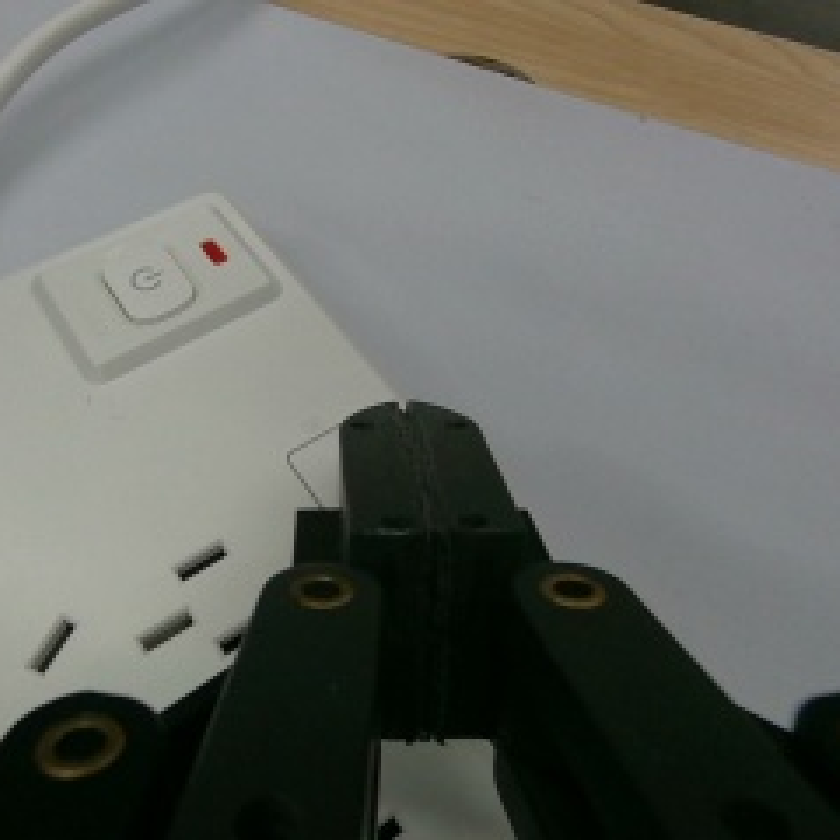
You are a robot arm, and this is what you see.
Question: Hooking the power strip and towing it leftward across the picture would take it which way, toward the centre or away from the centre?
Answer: away from the centre

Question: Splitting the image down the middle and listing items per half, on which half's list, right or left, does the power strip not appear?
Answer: right

